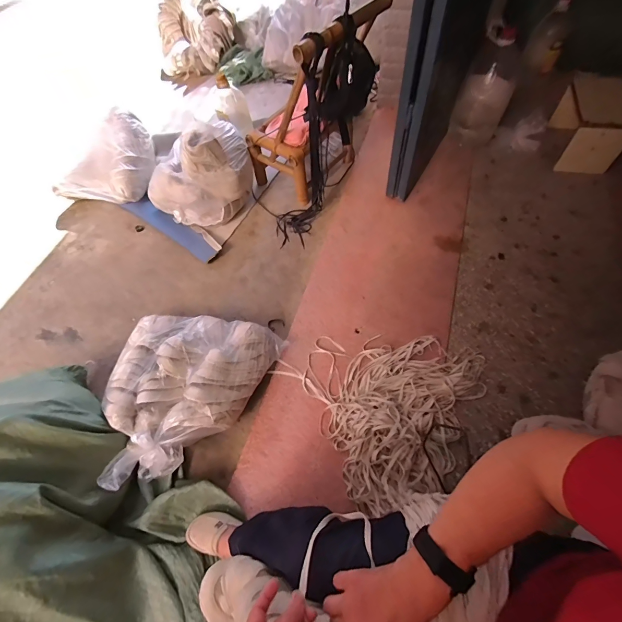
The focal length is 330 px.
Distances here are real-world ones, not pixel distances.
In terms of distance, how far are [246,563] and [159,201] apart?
4.212 ft

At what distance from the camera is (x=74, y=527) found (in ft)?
2.387

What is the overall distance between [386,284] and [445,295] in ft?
0.667

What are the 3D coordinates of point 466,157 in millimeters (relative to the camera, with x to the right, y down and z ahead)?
(718, -706, 1500)

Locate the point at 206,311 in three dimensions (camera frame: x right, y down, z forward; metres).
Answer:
(-0.384, 0.001, 1.202)

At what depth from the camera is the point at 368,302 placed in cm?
113.9

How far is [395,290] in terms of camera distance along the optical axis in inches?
45.17

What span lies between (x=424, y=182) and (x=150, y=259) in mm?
1218

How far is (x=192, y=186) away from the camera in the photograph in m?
1.237

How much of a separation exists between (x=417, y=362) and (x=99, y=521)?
0.935 metres

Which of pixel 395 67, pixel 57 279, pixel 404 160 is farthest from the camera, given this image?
pixel 395 67

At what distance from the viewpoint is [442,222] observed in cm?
135.2

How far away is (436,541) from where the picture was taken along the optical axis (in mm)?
340

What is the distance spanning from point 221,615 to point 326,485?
0.386 m

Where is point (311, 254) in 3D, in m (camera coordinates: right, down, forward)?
(0.001, -0.218, 1.256)

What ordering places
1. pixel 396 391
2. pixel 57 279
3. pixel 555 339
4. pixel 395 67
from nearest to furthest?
pixel 396 391 → pixel 555 339 → pixel 57 279 → pixel 395 67

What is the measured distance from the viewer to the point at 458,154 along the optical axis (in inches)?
58.63

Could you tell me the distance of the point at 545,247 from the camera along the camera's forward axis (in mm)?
1240

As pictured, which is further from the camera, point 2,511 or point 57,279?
point 57,279

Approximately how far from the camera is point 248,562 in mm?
537

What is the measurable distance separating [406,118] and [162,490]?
135.1 cm

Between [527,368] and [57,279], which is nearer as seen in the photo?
[527,368]

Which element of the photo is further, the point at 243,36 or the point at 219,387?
the point at 243,36
